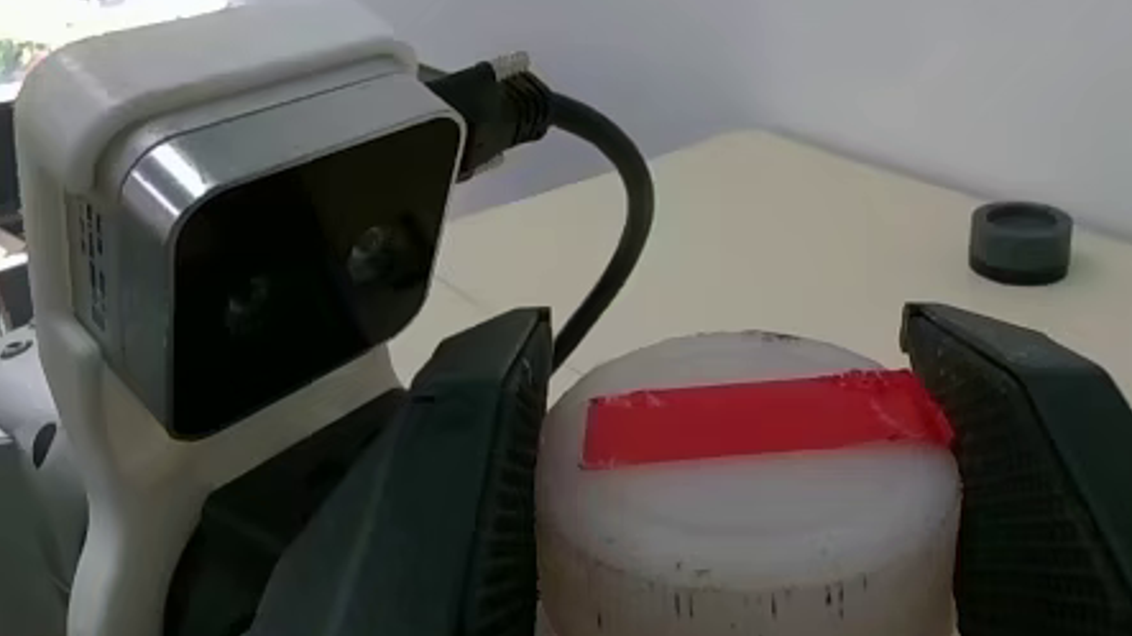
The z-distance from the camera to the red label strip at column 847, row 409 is 87 millimeters.
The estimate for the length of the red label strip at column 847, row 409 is 30 millimeters.
